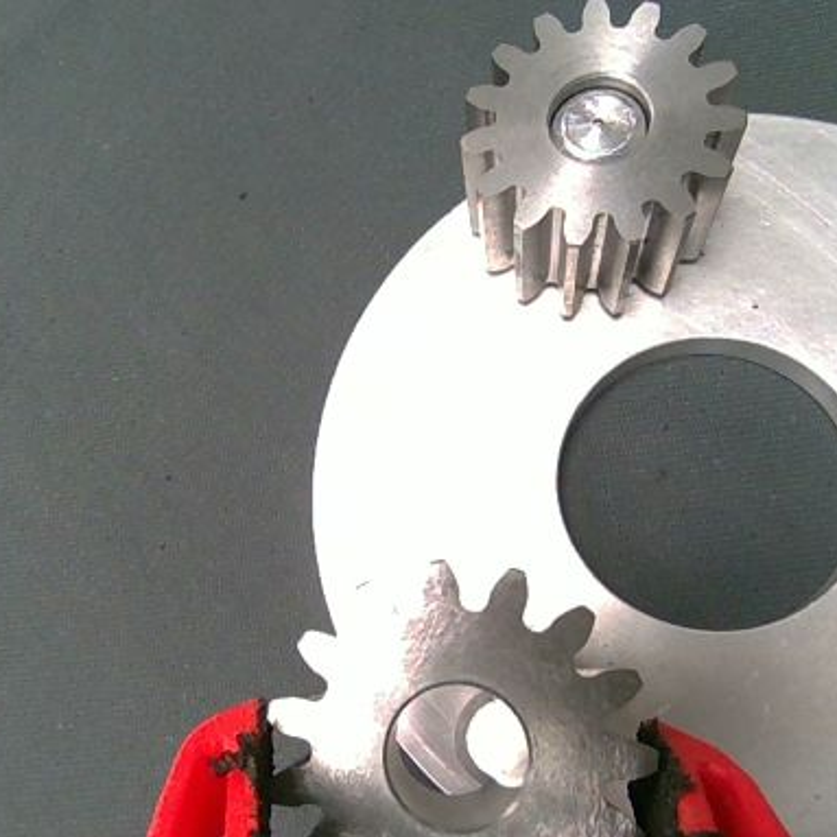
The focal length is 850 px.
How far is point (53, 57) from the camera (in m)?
0.19
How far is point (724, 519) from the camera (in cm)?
14.5
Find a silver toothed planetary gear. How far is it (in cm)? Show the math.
Pixel: (602, 140)
Endpoints: (469, 110), (719, 197)
Apparent span = sqrt((719 - 469)^2 + (197 - 110)^2) = 265 px
Physical span: about 4.1 cm
Distance from the camera = focal length * physical span / apparent span = 850 * 4.1 / 265 = 13.2 cm
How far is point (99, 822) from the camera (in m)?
0.15
